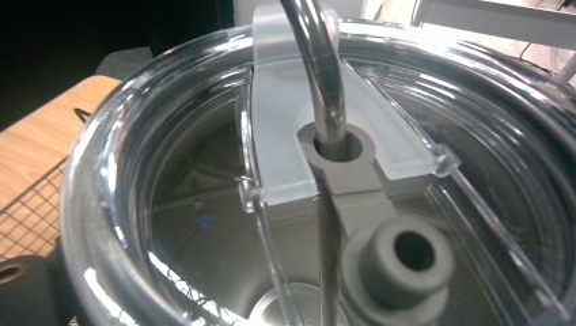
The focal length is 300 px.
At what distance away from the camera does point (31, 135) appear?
42.3 cm

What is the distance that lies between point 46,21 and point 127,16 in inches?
13.20

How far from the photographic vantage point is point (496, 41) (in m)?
1.890

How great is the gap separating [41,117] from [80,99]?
6.0 cm

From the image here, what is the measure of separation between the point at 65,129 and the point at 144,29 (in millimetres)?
1199

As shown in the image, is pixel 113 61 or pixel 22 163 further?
pixel 113 61

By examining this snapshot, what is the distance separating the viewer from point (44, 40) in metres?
1.076

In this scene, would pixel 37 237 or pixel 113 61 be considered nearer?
pixel 37 237

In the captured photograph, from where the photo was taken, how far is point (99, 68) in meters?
1.350

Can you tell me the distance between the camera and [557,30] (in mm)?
1325

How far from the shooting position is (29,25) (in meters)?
1.017

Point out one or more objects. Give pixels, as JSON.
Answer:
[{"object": "clear lid", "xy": [170, 224]}, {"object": "bent metal straw", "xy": [318, 68]}]

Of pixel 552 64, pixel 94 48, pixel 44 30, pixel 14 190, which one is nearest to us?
pixel 14 190

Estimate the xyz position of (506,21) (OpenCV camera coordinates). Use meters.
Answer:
(1.020, -0.661, 1.368)

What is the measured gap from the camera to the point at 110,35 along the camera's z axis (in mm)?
1307

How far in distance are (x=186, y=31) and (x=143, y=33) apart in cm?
22.7

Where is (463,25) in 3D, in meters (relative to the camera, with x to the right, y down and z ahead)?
(0.866, -0.675, 1.437)

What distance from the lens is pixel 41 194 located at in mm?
352
